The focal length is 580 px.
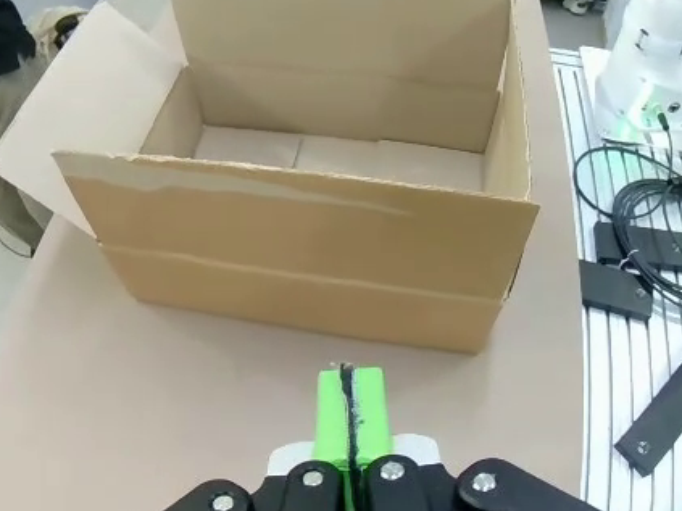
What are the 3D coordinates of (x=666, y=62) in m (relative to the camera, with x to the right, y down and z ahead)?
(0.519, -0.296, 0.787)

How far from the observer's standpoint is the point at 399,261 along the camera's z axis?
1.402ft

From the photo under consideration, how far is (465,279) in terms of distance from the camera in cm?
43.4

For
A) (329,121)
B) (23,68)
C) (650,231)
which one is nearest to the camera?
(329,121)

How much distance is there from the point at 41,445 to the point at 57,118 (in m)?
0.31

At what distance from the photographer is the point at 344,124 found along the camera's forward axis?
669 mm

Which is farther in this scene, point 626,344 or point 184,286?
point 626,344

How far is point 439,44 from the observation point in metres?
0.55

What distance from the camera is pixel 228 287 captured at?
1.667 feet

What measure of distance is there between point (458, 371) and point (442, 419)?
5.0cm

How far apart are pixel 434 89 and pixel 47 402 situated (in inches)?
20.25

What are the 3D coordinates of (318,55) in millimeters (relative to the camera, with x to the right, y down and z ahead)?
(-22, -209, 586)

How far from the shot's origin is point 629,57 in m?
0.82

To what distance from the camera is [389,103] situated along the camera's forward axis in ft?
2.07

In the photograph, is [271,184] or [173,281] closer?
[271,184]

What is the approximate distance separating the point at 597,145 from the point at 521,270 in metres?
0.42

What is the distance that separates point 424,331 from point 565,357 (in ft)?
0.49

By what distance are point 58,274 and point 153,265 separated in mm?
176

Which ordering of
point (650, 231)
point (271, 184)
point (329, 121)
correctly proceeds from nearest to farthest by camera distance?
point (271, 184)
point (329, 121)
point (650, 231)

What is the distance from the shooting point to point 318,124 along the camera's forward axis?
675 mm

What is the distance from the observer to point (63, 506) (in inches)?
18.17

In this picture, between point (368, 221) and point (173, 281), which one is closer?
point (368, 221)

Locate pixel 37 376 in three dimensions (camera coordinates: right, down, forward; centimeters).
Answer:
(-30.6, 12.6, 53.1)
